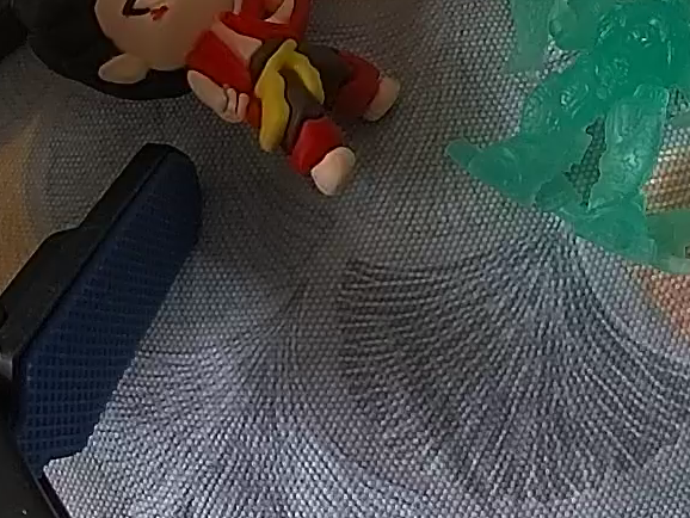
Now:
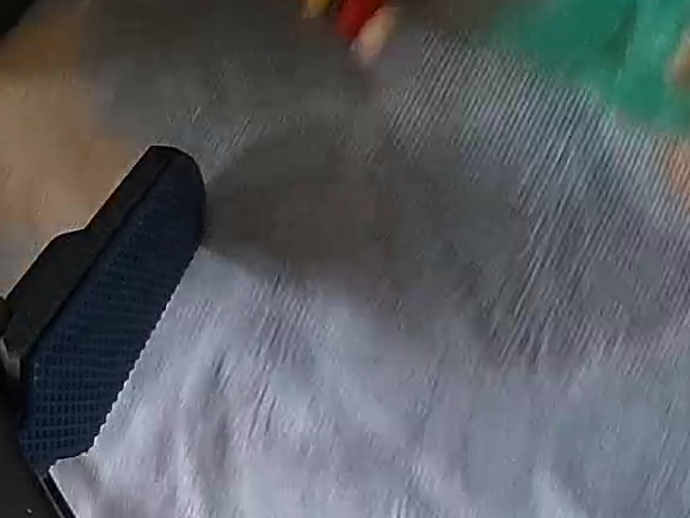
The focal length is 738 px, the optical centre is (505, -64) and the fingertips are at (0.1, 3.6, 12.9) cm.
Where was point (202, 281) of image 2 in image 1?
[166, 419]
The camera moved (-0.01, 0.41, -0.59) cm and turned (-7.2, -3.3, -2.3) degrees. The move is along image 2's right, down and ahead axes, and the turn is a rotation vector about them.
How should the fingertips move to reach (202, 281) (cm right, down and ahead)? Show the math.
Same point in image 1: (166, 419)
Lens distortion: too large to triangulate
Estimated depth ≈ 10.2 cm
Right of the camera ≈ -4.9 cm
Down from the camera ≈ 5.5 cm
From the fingertips = (right, down, depth) - fingertips = (-4.9, 5.5, 10.2) - (0.1, 3.6, 12.9) = (-5.0, 1.9, -2.7) cm
Between the fingers? maybe
